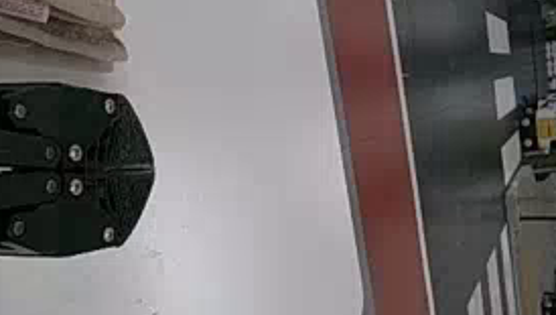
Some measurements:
(1) What's the straight distance from the surface at column 350, row 157 over to the surface at column 350, row 80? A rough figure will do.
Solution: Measured in 3D, the distance from the surface at column 350, row 157 to the surface at column 350, row 80 is 0.4 metres.
(2) Measure the straight-line distance from the surface at column 443, row 175 to the surface at column 550, row 155. A rough figure will do.
Solution: The direct distance between the surface at column 443, row 175 and the surface at column 550, row 155 works out to 5.3 metres.
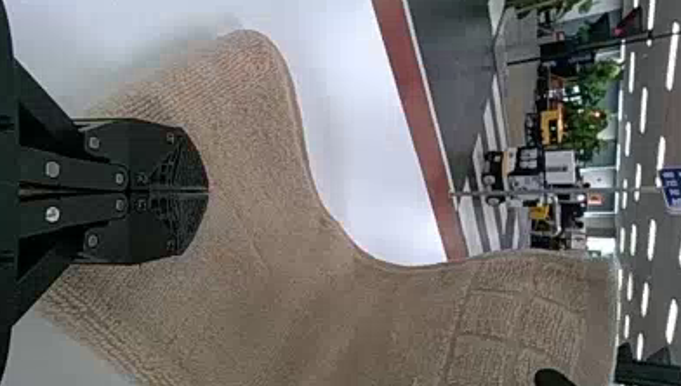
(3) What's the straight distance from the surface at column 480, row 221 over to the surface at column 657, row 298? A rough figure will do.
Solution: Measured in 3D, the distance from the surface at column 480, row 221 to the surface at column 657, row 298 is 5.9 metres.
(4) Measure the straight-line distance from the surface at column 442, row 119 to the surface at column 596, row 75. A rough figure will do.
Solution: The direct distance between the surface at column 442, row 119 and the surface at column 596, row 75 works out to 10.5 metres.
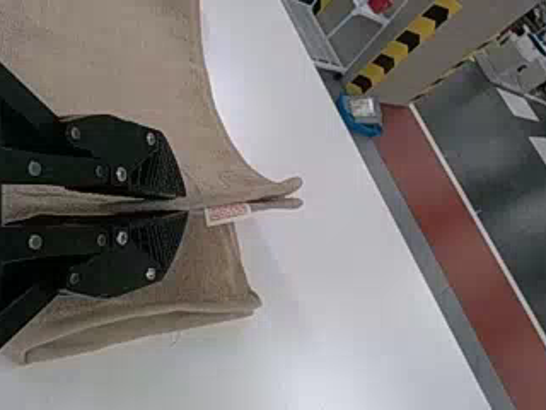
(5) What's the straight distance from the surface at column 147, row 98 over to the surface at column 388, row 139? A rough figure will do.
Solution: Measured in 3D, the distance from the surface at column 147, row 98 to the surface at column 388, row 139 is 2.3 metres.
(6) Measure the straight-line distance from the surface at column 113, row 108 to the surface at column 529, row 263. A rough figure will do.
Solution: The direct distance between the surface at column 113, row 108 and the surface at column 529, row 263 works out to 3.6 metres.
